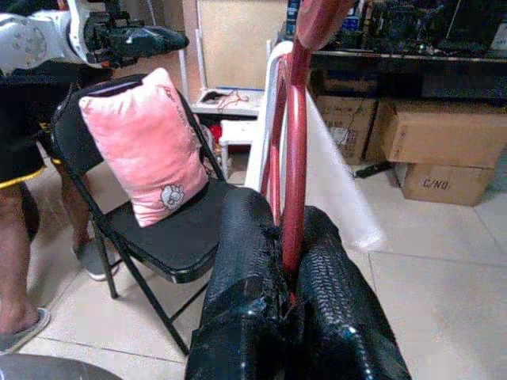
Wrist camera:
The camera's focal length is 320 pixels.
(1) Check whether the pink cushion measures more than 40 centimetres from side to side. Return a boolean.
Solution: false
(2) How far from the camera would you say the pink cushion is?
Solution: approx. 78.8 centimetres
